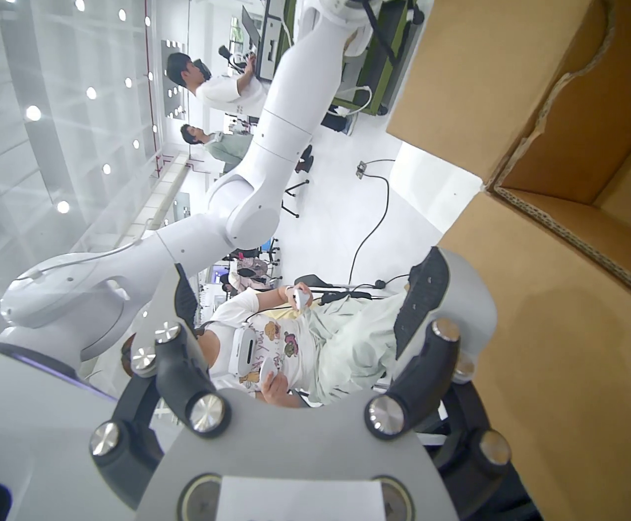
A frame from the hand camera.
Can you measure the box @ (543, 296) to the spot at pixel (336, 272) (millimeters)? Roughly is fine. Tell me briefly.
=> That's roughly 2050 mm.
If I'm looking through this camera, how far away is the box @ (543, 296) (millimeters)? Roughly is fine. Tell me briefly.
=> Depth: 147 mm.
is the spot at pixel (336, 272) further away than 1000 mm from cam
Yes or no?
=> yes
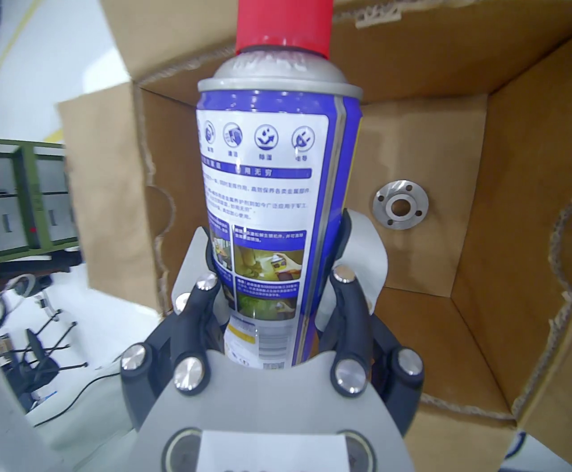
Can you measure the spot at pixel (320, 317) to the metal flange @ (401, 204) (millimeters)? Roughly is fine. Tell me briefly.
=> That's roughly 202 mm.
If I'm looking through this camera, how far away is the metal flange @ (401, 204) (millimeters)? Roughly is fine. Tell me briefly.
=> Depth: 237 mm.
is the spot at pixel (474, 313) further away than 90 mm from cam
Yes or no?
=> yes
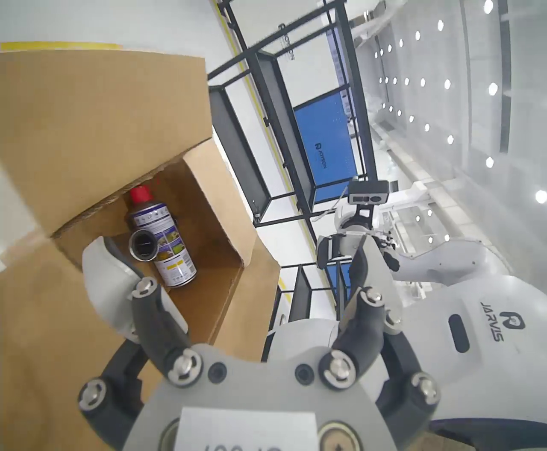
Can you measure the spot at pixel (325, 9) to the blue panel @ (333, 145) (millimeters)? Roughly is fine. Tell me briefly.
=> That's roughly 2388 mm.
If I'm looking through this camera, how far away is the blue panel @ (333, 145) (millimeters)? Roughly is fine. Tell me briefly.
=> Depth: 2825 mm.
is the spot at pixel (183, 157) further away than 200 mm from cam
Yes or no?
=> yes
